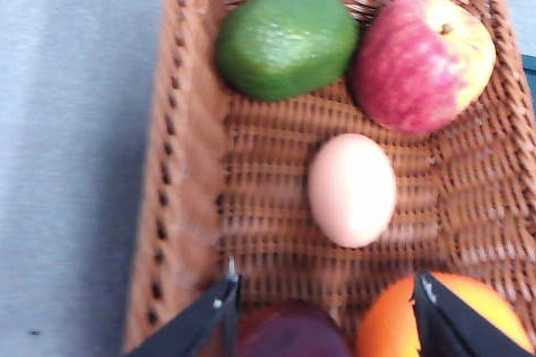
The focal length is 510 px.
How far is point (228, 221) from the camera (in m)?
0.254
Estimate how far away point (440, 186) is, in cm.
30.4
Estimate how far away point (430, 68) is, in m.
0.252
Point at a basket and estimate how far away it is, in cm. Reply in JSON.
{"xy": [226, 154], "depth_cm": 26.6}
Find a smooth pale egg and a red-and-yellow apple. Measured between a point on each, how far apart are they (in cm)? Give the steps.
Smooth pale egg: pixel (351, 177), depth ≈ 24.6 cm
Red-and-yellow apple: pixel (425, 57), depth ≈ 25.1 cm
Gap across the image ≈ 6.9 cm
Depth gap = 25.1 - 24.6 = 0.5 cm
Distance = sqrt(gap across the image^2 + depth gap^2) = sqrt(6.9^2 + 0.5^2) = 6.9 cm
